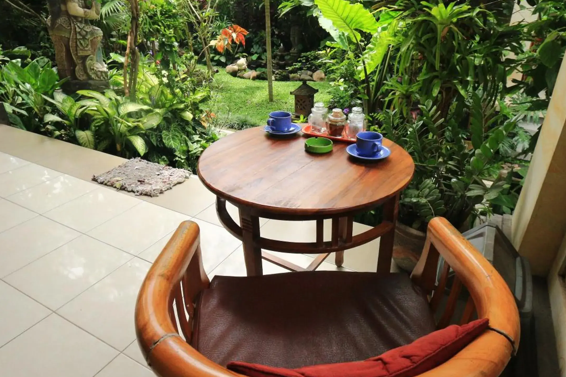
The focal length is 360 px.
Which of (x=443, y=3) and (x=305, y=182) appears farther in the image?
(x=443, y=3)

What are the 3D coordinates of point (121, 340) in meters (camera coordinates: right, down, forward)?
(-0.64, 0.60, 1.50)

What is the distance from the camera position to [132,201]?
2483 mm

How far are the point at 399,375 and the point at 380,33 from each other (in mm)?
2052

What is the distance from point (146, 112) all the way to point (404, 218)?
8.56 feet

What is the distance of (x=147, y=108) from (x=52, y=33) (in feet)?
4.95

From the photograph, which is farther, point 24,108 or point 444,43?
point 24,108

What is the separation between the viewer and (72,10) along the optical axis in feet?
12.2

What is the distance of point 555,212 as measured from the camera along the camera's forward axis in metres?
1.07

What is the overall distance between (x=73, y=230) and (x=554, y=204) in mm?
2336

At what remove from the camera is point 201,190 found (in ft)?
8.50

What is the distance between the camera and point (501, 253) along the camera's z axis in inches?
48.1

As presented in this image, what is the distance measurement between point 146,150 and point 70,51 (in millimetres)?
1719

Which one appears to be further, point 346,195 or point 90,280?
point 90,280

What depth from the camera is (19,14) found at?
17.7 ft

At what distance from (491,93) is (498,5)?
1.47 feet

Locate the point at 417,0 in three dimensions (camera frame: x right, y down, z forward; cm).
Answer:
(69, -96, 180)

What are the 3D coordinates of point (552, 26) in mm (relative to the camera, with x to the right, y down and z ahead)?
(1014, -610, 1300)

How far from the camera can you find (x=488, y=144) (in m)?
1.38

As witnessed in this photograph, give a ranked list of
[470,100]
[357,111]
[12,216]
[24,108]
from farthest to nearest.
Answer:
[24,108] > [12,216] > [470,100] > [357,111]

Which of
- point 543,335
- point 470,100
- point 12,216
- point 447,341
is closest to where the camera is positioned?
point 447,341

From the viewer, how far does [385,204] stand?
128cm

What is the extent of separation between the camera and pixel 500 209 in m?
1.84
